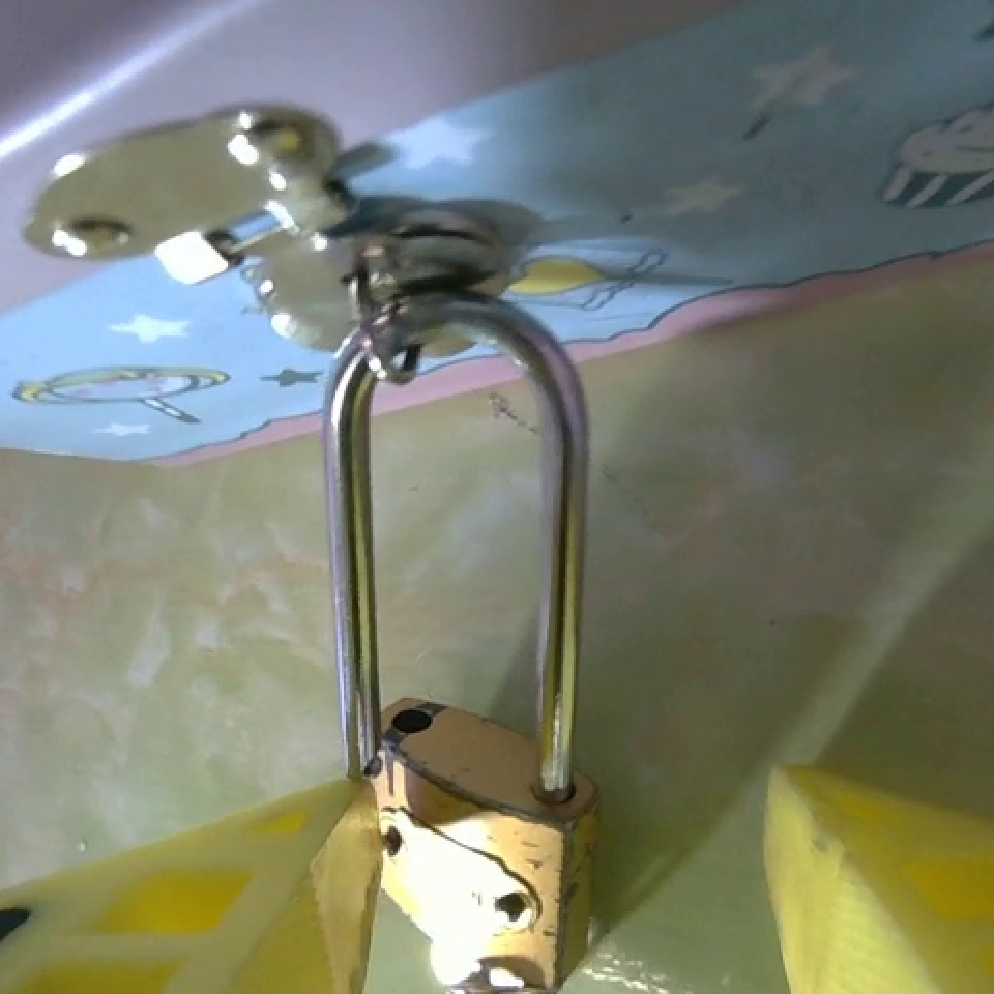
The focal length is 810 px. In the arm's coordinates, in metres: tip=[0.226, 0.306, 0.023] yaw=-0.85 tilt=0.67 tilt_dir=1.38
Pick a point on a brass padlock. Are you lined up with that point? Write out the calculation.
Brass padlock: at (489, 812)
Going straight down, the gripper lands at: (571, 814)
Error right in the image: about -0.009 m
Error up in the image: about 0.001 m
Image right, in the arm's axes = (cos(yaw), sin(yaw)) = (cos(-0.85), sin(-0.85)) = (0.660, -0.751)
Image up, in the arm's axes = (-sin(yaw), cos(yaw)) = (0.751, 0.660)
Move = error right * image right + error up * image up = -0.009 * (0.660, -0.751) + 0.001 * (0.751, 0.660) = (-0.005, 0.007) m
New position = tip + move = (0.226, 0.306) + (-0.005, 0.007) = (0.221, 0.313) m
Length of the move = sqrt((-0.005)^2 + 0.007^2) = 0.009 m
Lined up (within 0.02 m)? 0.009 < 0.02, so yes
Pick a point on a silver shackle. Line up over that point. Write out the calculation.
Silver shackle: at (483, 319)
Going straight down, the gripper lands at: (571, 814)
Error right in the image: about 0.006 m (measured parallel to the ground, though from here the point appears left of the landing spot)
Error up in the image: about 0.051 m
Image right, in the arm's axes = (cos(yaw), sin(yaw)) = (cos(-0.85), sin(-0.85)) = (0.660, -0.751)
Image up, in the arm's axes = (-sin(yaw), cos(yaw)) = (0.751, 0.660)
Move = error right * image right + error up * image up = 0.006 * (0.660, -0.751) + 0.051 * (0.751, 0.660) = (0.042, 0.029) m
New position = tip + move = (0.226, 0.306) + (0.042, 0.029) = (0.268, 0.335) m
Length of the move = sqrt(0.042^2 + 0.029^2) = 0.051 m
Lined up to begin with (within 0.02 m)? 0.051 >= 0.02, so no
